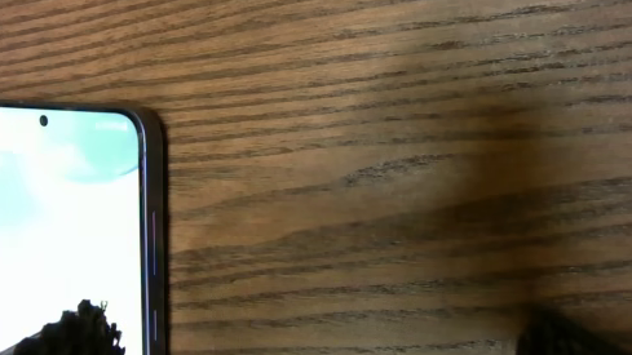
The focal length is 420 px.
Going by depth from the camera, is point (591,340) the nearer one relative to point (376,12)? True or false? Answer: true
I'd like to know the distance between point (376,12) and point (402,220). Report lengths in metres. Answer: Around 0.051 meters.
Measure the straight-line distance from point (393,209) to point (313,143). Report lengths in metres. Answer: I get 0.027 meters.
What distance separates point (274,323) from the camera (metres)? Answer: I'd estimate 0.119 meters.
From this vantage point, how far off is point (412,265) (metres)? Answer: It's roughly 0.104 meters from the lens.
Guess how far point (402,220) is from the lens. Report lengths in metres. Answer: Estimated at 0.103 meters.
